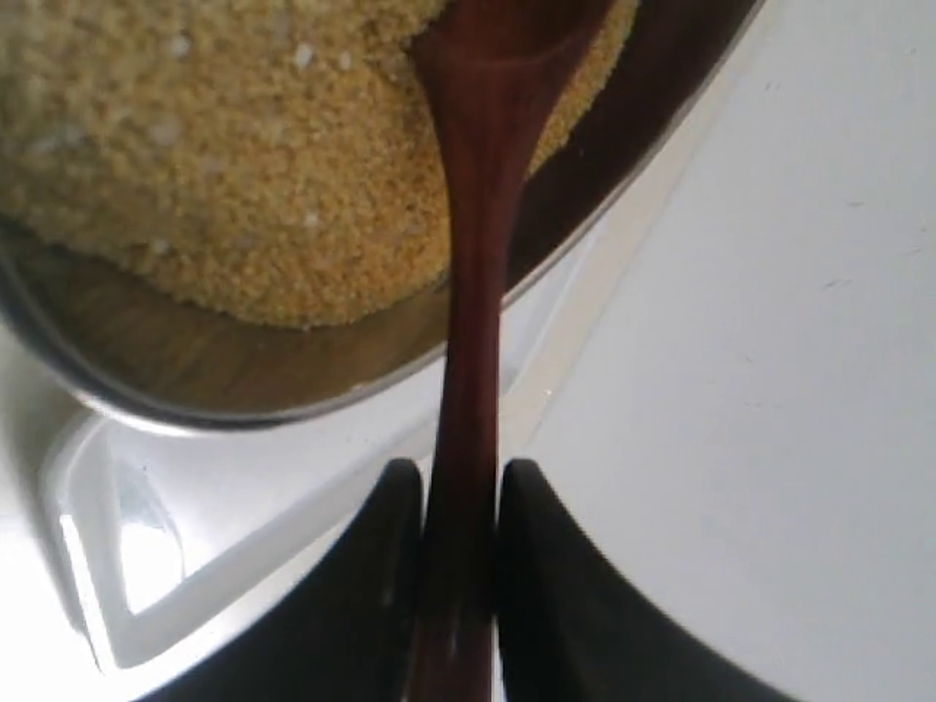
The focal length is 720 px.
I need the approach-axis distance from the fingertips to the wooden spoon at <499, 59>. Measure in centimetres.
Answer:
About 1.8 centimetres.
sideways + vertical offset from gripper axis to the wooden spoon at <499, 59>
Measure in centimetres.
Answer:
Right by 0.6 centimetres, up by 7.1 centimetres.
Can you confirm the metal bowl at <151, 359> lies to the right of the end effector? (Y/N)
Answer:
N.
